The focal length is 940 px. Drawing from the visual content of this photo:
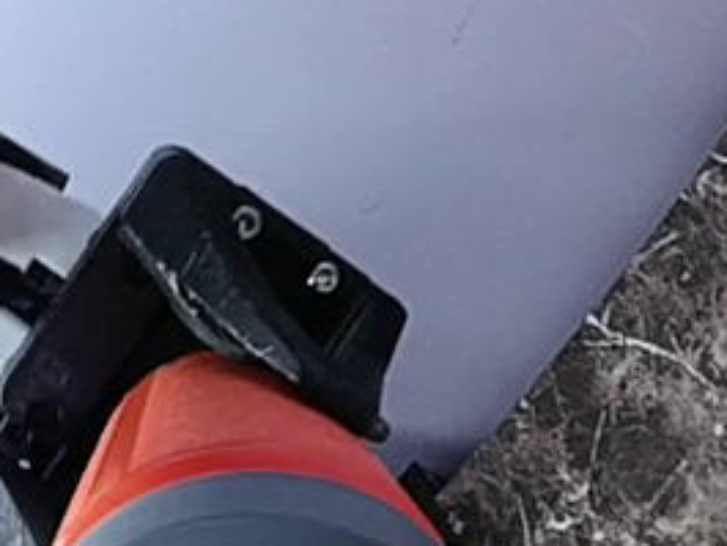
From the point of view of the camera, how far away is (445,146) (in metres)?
0.701

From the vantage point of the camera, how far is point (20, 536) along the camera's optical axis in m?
0.163

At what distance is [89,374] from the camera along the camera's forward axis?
19.7 centimetres

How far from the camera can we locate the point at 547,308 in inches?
30.32

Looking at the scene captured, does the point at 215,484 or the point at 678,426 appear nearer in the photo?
the point at 215,484

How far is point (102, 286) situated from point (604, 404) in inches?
20.80

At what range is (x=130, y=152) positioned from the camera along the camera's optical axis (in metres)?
0.641

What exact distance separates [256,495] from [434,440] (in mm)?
715

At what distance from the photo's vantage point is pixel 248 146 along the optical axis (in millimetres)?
663

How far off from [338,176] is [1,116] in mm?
247

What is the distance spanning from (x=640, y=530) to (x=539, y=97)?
1.082ft

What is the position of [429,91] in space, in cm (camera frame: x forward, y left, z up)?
(68.4, -4.9, 13.3)

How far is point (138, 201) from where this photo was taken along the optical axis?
18.8 centimetres

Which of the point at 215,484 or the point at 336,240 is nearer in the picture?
the point at 215,484

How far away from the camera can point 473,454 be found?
2.454 feet

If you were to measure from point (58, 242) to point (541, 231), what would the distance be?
57.6cm

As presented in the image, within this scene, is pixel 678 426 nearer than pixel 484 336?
Yes

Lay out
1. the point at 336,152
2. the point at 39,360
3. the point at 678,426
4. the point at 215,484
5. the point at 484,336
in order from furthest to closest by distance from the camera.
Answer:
the point at 484,336
the point at 336,152
the point at 678,426
the point at 39,360
the point at 215,484

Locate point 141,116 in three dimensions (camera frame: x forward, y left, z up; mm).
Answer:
(636, 155, 109)

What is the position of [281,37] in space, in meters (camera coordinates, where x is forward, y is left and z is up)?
(0.642, 0.057, 0.165)

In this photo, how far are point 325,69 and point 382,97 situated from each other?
0.158 feet

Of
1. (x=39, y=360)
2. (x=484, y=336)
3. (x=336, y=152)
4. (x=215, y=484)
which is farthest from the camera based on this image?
(x=484, y=336)

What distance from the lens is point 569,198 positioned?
0.741 meters
